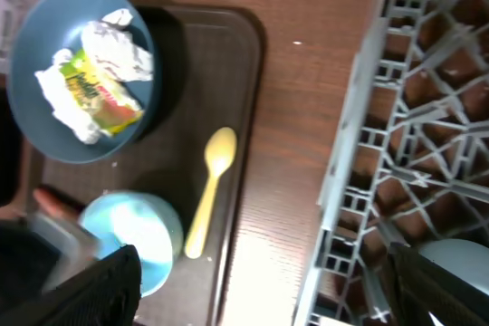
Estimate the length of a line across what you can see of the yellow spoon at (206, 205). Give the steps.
Real span ~ 16.1 cm
Edges: (194, 258), (226, 127)
Apparent span = sqrt((226 - 194)**2 + (258 - 127)**2) = 135 px
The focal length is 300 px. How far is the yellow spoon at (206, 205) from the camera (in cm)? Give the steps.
Depth = focal length * real span / apparent span = 300 * 16.1 / 135 = 35.8 cm
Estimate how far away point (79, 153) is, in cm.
35.3
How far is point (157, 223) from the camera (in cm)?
34.1
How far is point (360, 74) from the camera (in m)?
0.211
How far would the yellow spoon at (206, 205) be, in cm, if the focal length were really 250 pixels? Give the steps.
Depth = focal length * real span / apparent span = 250 * 16.1 / 135 = 29.8 cm
